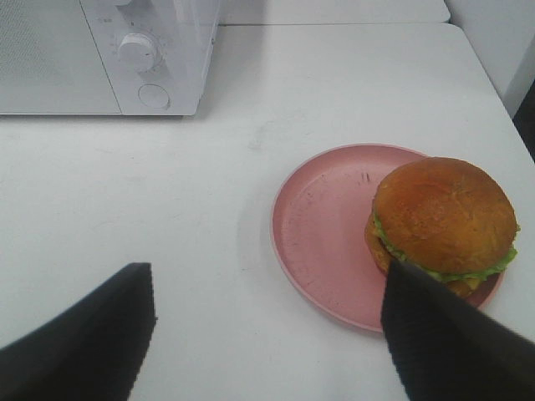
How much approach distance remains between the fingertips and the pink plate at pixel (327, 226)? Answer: 280 mm
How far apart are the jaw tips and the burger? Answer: 233 mm
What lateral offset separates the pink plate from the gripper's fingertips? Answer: Right by 67 mm
